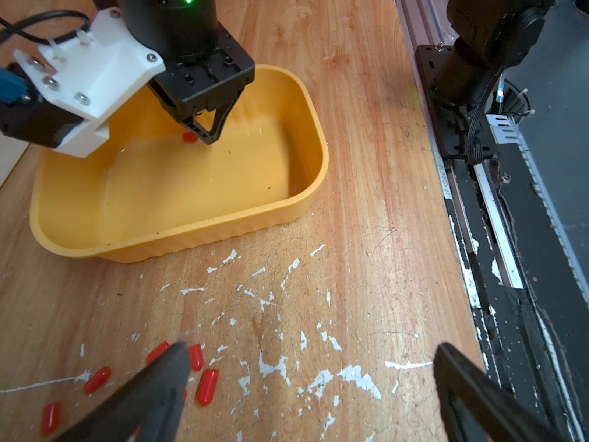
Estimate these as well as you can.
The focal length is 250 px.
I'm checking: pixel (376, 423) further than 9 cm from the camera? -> yes
